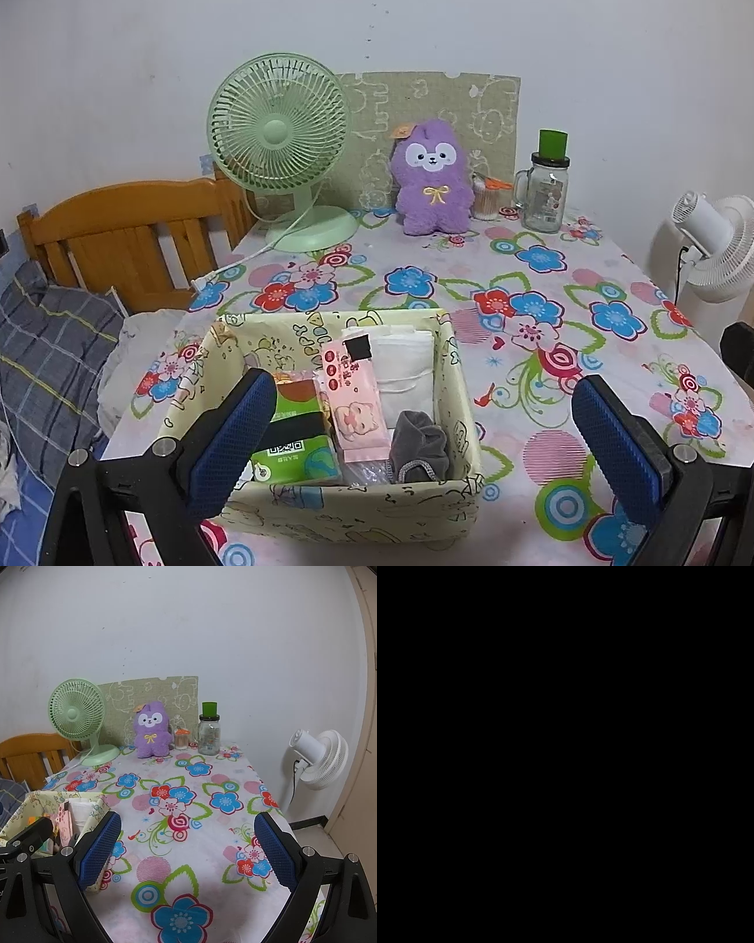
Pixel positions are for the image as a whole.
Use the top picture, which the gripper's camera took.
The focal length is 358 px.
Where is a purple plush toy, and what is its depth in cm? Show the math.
Position in the image: (433, 181)
Edge pixels: (396, 183), (468, 173)
Size in the image = √((468 - 396)² + (183 - 173)²) = 73 px
Real size ≈ 13.3 cm
Depth = focal length × real size / size in the image = 358 × 13.3 / 73 = 65.2 cm
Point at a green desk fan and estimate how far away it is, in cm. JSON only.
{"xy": [283, 143], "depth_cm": 45.1}
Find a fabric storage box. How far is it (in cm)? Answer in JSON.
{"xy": [355, 506], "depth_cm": 15.5}
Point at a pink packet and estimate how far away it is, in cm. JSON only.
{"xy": [355, 404], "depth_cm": 23.7}
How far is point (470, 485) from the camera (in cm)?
15.4
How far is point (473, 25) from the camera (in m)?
0.57
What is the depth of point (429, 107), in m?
0.66
